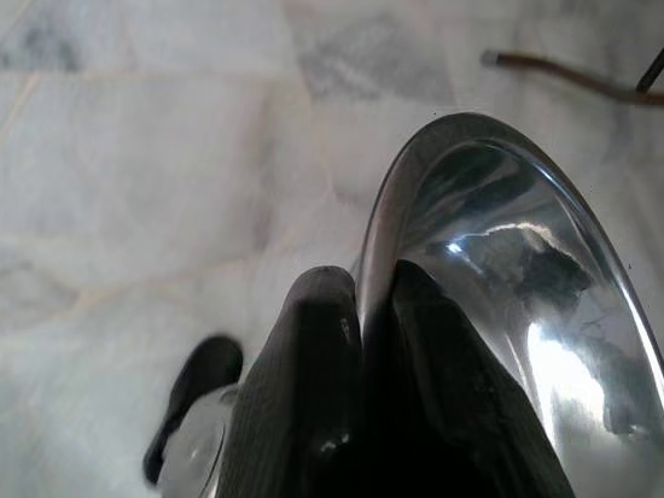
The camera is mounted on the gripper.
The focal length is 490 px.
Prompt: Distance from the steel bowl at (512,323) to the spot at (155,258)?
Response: Roughly 54.0 centimeters in a straight line.

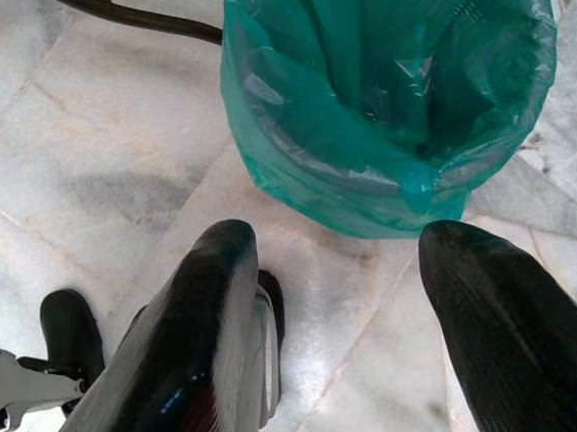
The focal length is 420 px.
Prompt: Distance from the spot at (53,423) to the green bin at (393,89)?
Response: Roughly 66.9 centimeters in a straight line.

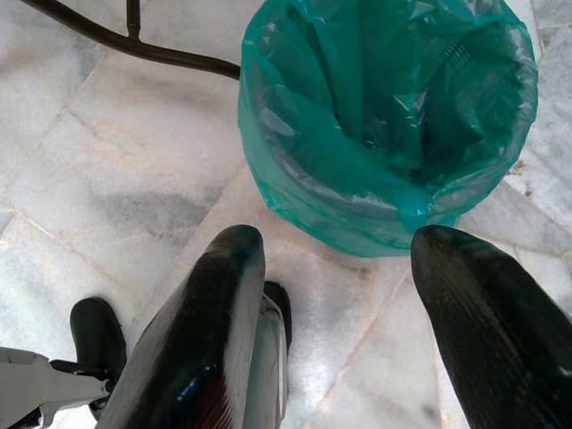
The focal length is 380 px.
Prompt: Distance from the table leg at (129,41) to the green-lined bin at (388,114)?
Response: Roughly 37.8 centimeters in a straight line.

